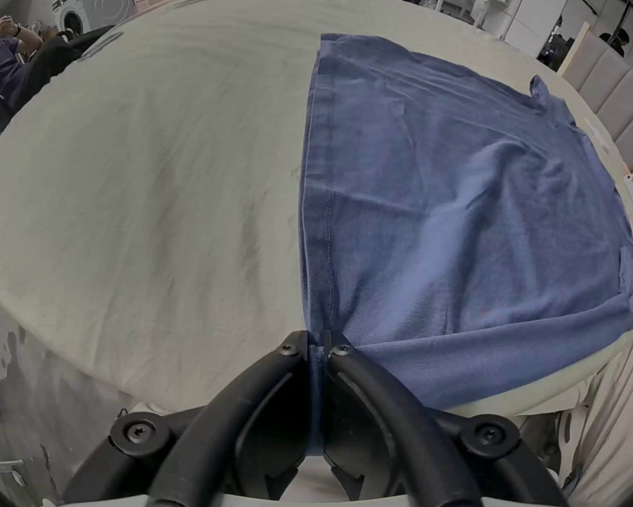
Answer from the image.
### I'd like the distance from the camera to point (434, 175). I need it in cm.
Roughly 18.7 centimetres.

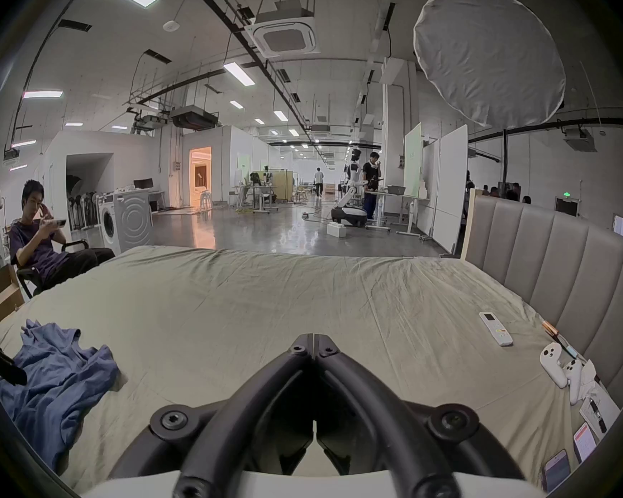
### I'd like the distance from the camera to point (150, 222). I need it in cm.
Roughly 219.8 centimetres.

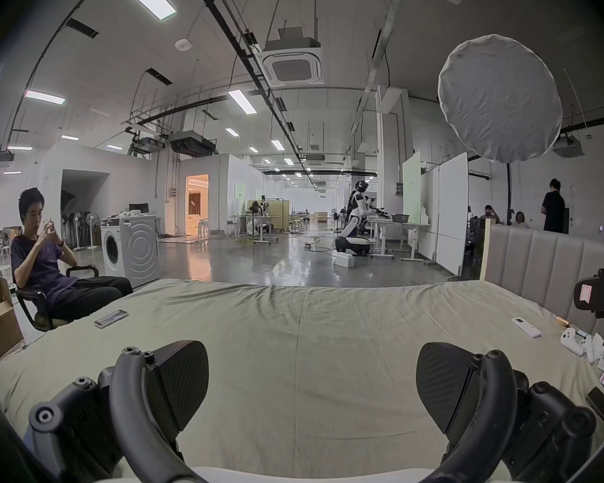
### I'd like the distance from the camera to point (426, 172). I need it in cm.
Roughly 350.9 centimetres.

